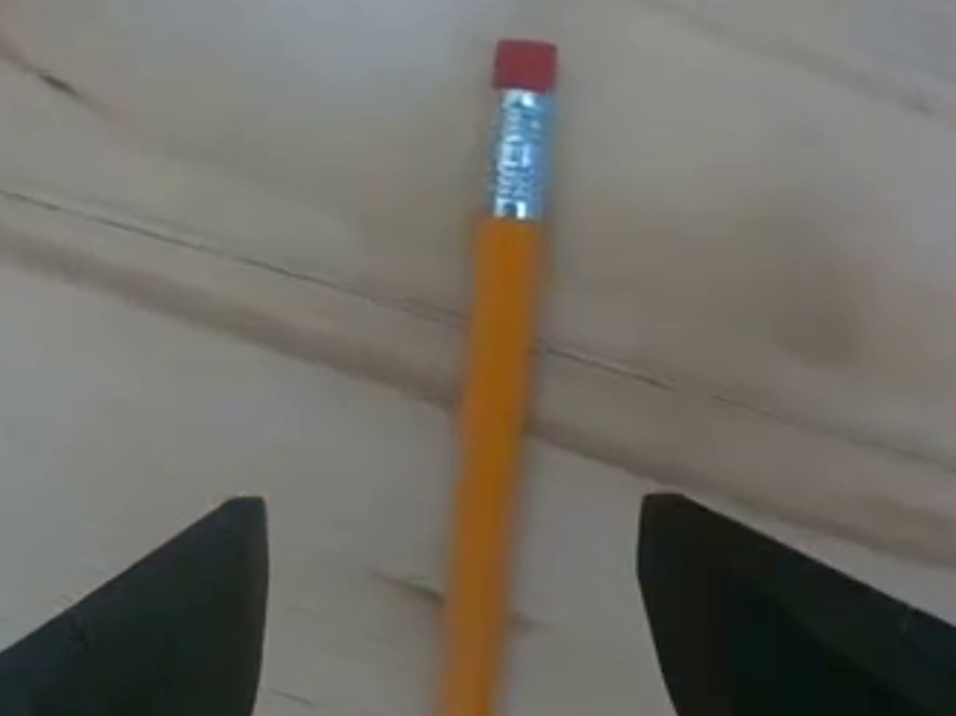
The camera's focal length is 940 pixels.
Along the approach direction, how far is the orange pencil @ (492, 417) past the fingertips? Close to 1.3 cm.
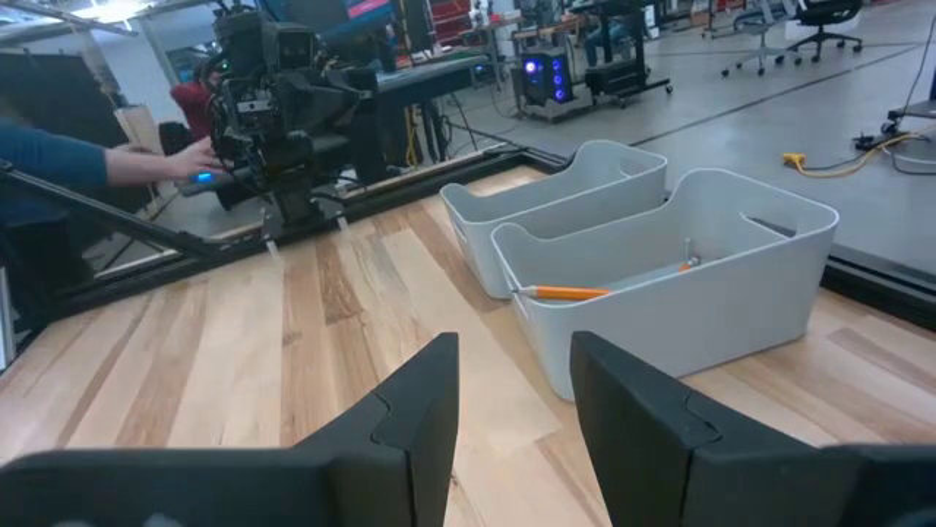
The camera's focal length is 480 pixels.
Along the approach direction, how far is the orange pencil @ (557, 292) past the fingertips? Close to 15.4 cm.
